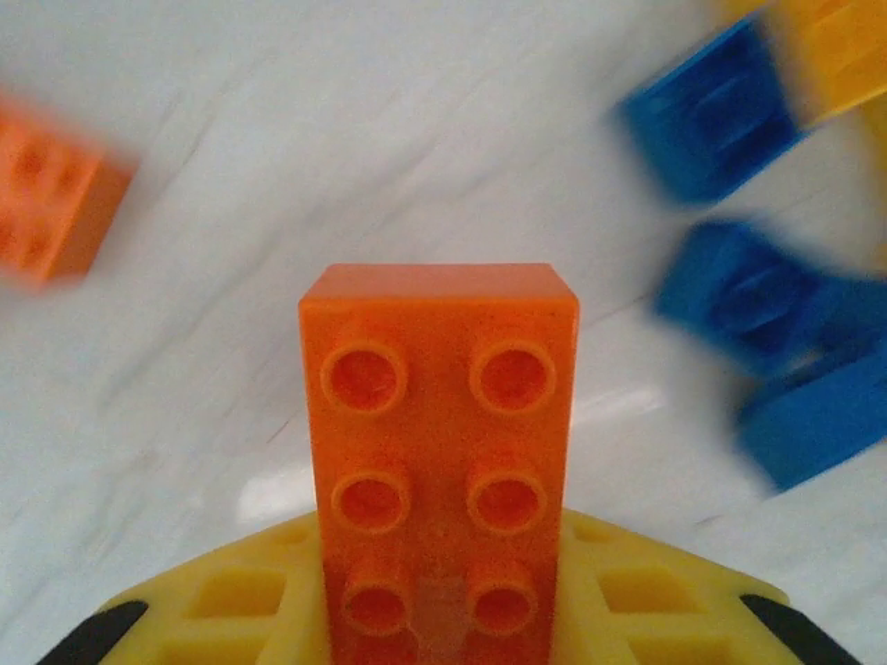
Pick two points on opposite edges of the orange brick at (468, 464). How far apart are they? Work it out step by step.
Real span: about 3.0 cm
Opposite edges: (313, 464), (564, 464)
Span in the image = 564 - 313 = 251 px
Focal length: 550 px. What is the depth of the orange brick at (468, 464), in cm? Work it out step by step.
Distance = focal length * real span / span in the image = 550 * 3.0 / 251 = 6.6 cm
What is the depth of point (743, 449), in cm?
16.4
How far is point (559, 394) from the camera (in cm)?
6.3
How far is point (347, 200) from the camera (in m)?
0.136
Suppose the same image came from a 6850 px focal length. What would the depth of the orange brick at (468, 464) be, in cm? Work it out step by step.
Distance = focal length * real span / span in the image = 6850 * 3.0 / 251 = 81.9 cm
